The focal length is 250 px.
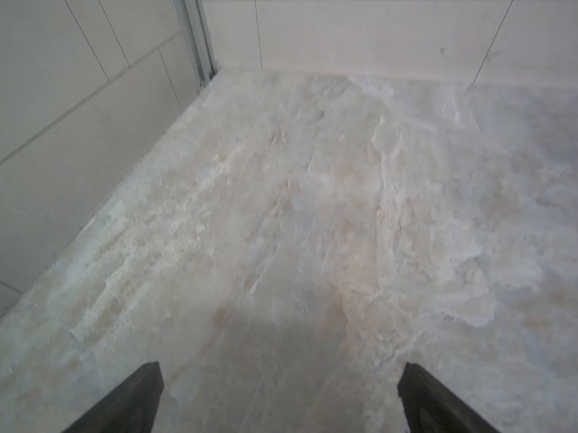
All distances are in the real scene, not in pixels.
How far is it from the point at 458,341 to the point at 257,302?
0.394ft

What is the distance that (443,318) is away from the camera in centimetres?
15.2

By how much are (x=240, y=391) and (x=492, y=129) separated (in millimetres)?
301

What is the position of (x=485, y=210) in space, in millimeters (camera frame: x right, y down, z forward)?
(148, -4, 194)

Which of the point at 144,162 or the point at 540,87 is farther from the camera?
the point at 540,87

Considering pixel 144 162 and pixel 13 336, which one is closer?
pixel 13 336

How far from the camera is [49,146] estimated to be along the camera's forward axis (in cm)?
23.3

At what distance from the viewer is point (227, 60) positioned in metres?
0.398

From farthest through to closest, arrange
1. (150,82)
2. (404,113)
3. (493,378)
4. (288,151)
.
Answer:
(150,82)
(404,113)
(288,151)
(493,378)

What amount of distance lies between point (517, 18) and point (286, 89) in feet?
0.854

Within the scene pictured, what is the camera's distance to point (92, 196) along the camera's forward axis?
0.907ft

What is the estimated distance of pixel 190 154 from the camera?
0.265m

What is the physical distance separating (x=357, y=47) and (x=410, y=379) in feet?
1.201

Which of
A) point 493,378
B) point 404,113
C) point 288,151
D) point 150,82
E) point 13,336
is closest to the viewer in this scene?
point 493,378

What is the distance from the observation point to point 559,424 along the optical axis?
121 mm

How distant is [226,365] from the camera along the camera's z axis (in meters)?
0.145

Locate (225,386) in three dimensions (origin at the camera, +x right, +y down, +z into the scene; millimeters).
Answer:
(-35, 89, 139)

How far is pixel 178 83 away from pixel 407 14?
12.19 inches

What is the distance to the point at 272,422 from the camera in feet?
0.421

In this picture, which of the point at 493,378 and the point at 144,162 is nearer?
the point at 493,378

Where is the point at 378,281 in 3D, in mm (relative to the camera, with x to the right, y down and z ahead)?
(59, 40, 168)

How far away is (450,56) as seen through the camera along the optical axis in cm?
32.0

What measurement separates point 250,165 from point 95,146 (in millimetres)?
176
